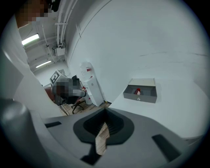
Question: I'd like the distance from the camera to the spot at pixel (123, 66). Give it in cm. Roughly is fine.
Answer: 65

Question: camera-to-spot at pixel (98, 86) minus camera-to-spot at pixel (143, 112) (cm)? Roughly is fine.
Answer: 108

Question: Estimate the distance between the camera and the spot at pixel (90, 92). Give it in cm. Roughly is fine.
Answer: 114

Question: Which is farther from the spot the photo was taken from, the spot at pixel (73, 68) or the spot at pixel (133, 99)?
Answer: spot at pixel (73, 68)

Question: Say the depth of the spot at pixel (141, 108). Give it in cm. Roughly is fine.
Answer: 23

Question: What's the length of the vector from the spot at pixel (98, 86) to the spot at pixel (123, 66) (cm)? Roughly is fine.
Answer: 82

